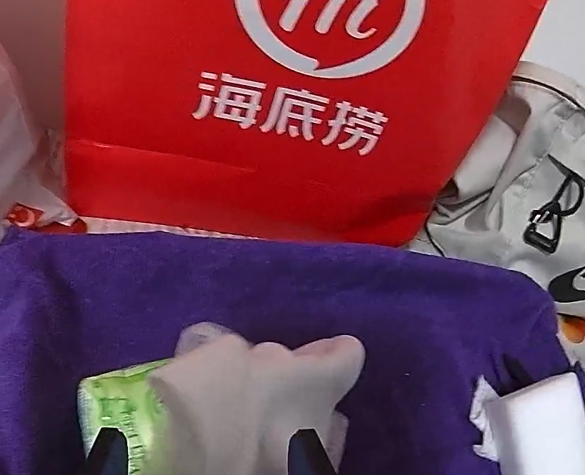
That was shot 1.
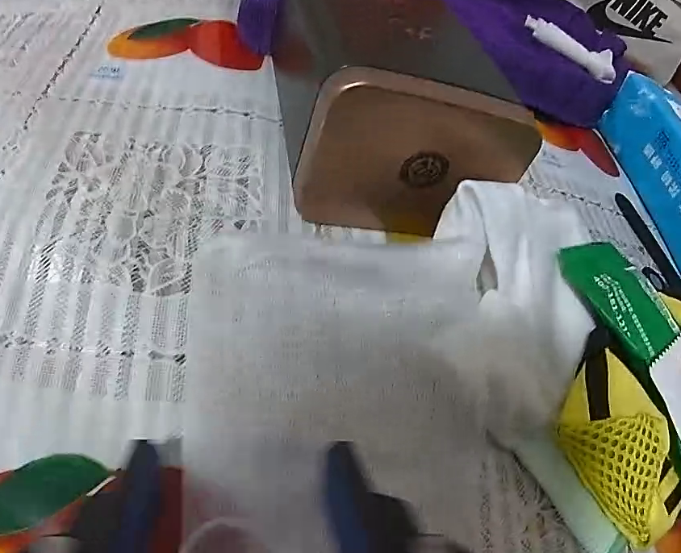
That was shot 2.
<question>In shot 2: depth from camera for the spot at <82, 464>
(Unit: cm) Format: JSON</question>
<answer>{"result_cm": 10.9}</answer>
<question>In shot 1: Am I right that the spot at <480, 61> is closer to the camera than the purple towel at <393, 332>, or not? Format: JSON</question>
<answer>{"result": true}</answer>
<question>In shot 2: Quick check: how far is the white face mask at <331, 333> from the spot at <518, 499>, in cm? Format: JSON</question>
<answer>{"result_cm": 8.3}</answer>
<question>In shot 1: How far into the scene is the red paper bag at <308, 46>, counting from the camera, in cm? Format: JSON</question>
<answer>{"result_cm": 19.1}</answer>
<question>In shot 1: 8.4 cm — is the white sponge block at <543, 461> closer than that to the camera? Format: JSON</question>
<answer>{"result": false}</answer>
